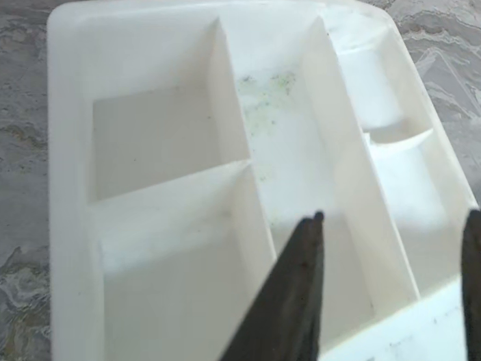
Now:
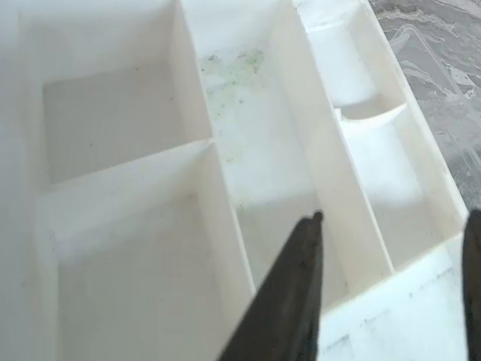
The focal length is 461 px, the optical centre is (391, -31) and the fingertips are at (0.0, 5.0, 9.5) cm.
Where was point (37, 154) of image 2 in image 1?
[89, 169]
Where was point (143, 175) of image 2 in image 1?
[185, 192]
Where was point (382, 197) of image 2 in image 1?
[408, 221]
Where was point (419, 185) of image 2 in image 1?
[444, 210]
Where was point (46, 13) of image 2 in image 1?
[101, 37]
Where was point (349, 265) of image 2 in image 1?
[374, 287]
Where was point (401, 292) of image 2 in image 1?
[426, 318]
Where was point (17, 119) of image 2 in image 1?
[76, 138]
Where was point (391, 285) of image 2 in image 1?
[417, 311]
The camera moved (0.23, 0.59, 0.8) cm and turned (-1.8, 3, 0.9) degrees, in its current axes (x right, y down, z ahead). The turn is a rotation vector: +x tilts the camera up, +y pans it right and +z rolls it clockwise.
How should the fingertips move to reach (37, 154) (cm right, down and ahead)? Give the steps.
Same point in image 1: (89, 169)
Lens distortion: small
With the camera's turn undone = (89, 169) rotated by (1.8, -3, -0.9) degrees = (61, 164)
Disparity in x = 61 - 37 = 24 px
Pixels from centre = 61 - 391 = -330 px
Depth = (focal length · move right - pixels from centre · move ahead) / disparity = (461 · 0.23 - (-330) · 0.8) / 24 = (106.03 - (-264)) / 24 = 370.03 / 24 = 15.4 cm
Right of the camera ≈ -11.9 cm
Down from the camera ≈ 5.8 cm
Offset = (right, down, depth) - fingertips = (-11.9, 5.8, 15.4) - (0.0, 5.0, 9.5) = (-11.9, 0.8, 5.9) cm
Would closing now pinch that exact spot? no
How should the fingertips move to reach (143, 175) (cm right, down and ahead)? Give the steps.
Same point in image 1: (185, 192)
Lens distortion: small
With the camera's turn undone = (185, 192) rotated by (1.8, -3, -0.9) degrees = (162, 183)
Disparity in x = 162 - 143 = 19 px
Pixels from centre = 162 - 391 = -229 px
Depth = (focal length · move right - pixels from centre · move ahead) / disparity = (461 · 0.23 - (-229) · 0.8) / 19 = (106.03 - (-183.2)) / 19 = 289.23 / 19 = 15.2 cm
Right of the camera ≈ -8.2 cm
Down from the camera ≈ 6.3 cm
Offset = (right, down, depth) - fingertips = (-8.2, 6.3, 15.2) - (0.0, 5.0, 9.5) = (-8.2, 1.3, 5.7) cm
Would closing now pinch that exact spot? no
